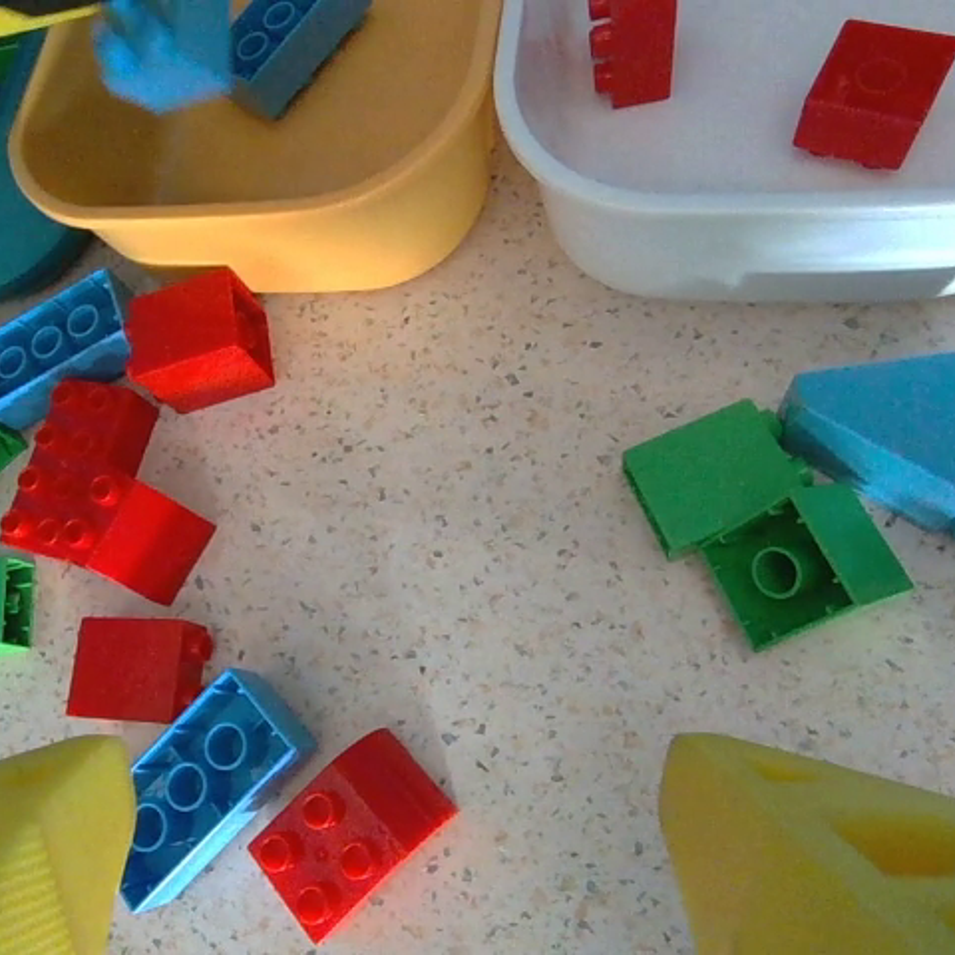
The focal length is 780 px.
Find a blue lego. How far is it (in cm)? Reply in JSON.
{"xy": [211, 782], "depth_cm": 21.8}
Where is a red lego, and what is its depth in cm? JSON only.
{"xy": [351, 828], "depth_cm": 20.5}
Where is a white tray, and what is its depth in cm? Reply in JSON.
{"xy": [739, 221], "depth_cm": 18.4}
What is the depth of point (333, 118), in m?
0.30
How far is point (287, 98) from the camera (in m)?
0.31
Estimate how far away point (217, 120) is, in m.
0.32
